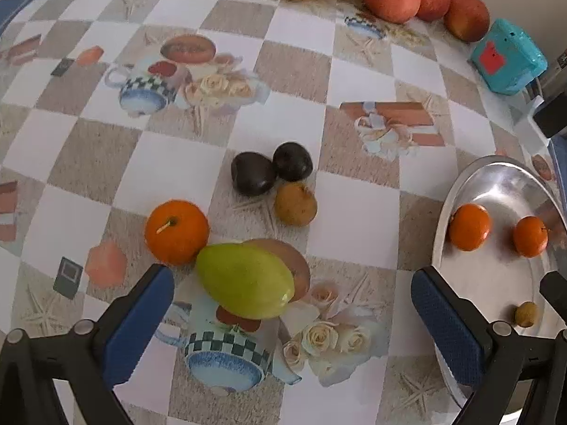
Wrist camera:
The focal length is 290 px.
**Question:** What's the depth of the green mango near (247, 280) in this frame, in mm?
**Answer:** 133

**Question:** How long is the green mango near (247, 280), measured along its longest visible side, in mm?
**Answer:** 52

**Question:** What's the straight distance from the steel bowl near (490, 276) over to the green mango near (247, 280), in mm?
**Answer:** 208

